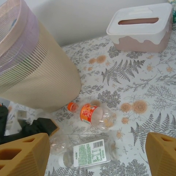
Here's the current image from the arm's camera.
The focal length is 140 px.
gripper lateral delta to the bin at 27,73 (millimetres)	left: 181
forward reach from the gripper tips to the bin at 27,73 (millimetres)	281
